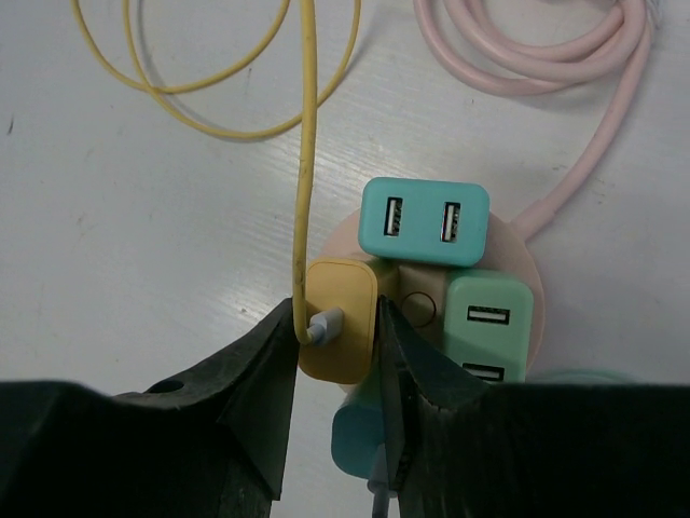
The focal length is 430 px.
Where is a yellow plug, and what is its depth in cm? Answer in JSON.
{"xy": [350, 283], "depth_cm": 13.2}
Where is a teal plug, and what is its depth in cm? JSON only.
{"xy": [487, 321], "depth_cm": 12.8}
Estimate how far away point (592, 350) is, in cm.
19.1
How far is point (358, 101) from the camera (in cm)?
21.2
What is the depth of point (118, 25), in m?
0.244
